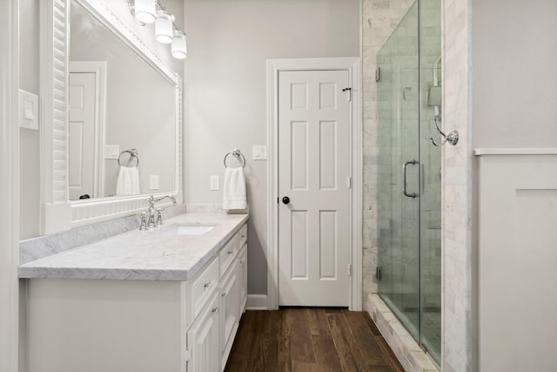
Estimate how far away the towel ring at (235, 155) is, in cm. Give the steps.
Edges: (222, 160), (246, 160)
Physical span ≈ 19.6 cm
Apparent span = 246 - 222 = 24 px
Focal length ≈ 320 px
Depth = focal length * physical span / apparent span = 320 * 19.6 / 24 = 261.3 cm
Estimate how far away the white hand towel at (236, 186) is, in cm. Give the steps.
Edges: (232, 167), (235, 209)
Physical span ≈ 34.3 cm
Apparent span = sqrt((235 - 232)^2 + (209 - 167)^2) = 42 px
Depth = focal length * physical span / apparent span = 320 * 34.3 / 42 = 261.3 cm
